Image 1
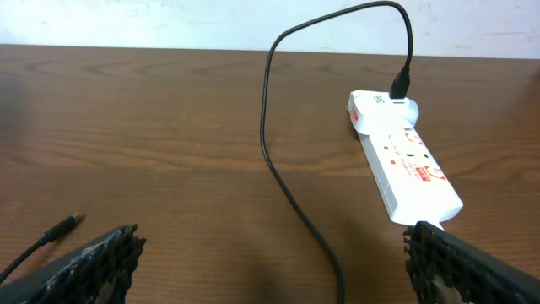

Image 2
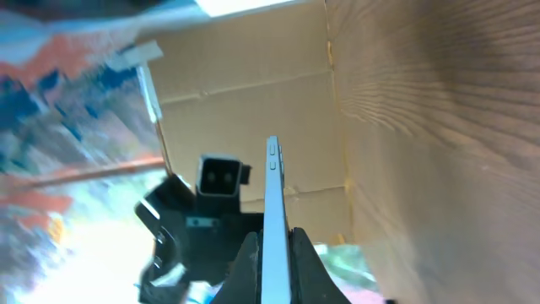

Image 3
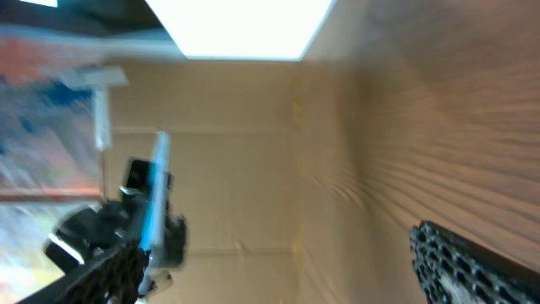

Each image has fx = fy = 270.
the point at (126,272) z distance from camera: 8.9cm
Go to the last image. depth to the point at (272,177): 85.4cm
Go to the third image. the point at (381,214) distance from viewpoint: 32.1cm
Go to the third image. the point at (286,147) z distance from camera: 85.1cm
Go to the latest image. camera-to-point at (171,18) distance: 59.8cm
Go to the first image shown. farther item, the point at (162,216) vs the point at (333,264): the point at (162,216)
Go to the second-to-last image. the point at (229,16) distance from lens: 80.3cm
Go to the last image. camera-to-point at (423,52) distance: 23.9cm
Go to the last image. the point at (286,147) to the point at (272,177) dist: 10.3cm
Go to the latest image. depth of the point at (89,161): 81.2cm
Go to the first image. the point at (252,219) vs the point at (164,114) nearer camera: the point at (252,219)
